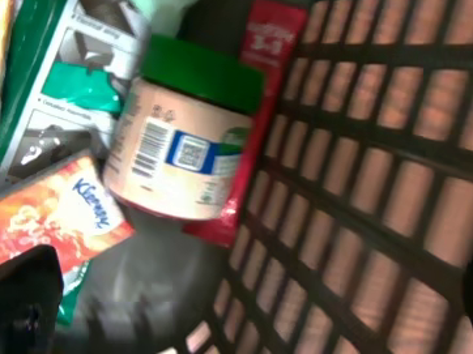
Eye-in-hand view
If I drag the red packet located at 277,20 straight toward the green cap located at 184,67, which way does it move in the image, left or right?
Left.
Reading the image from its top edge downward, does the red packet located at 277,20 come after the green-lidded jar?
No.
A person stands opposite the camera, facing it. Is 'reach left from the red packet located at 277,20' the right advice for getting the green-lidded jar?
No.
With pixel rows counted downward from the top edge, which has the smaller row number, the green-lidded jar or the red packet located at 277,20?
The red packet.
